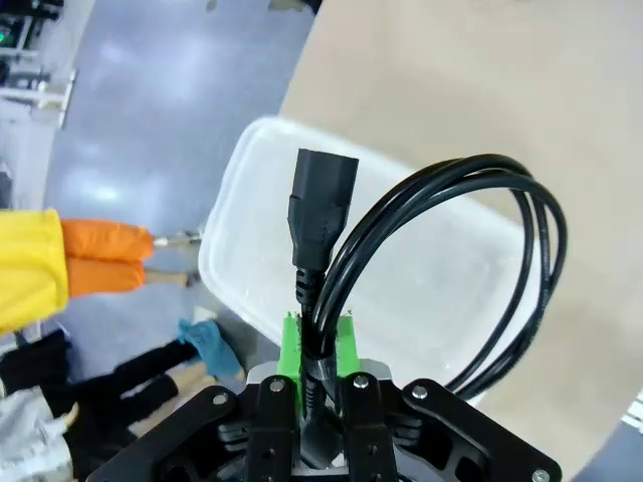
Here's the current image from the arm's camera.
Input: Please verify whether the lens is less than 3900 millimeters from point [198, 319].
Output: yes
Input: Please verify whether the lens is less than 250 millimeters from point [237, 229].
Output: no
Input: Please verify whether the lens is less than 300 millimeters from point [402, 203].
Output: yes
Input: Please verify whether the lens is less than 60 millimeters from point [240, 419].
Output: no
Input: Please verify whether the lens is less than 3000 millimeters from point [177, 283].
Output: yes
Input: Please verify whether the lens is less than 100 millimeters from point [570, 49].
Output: no
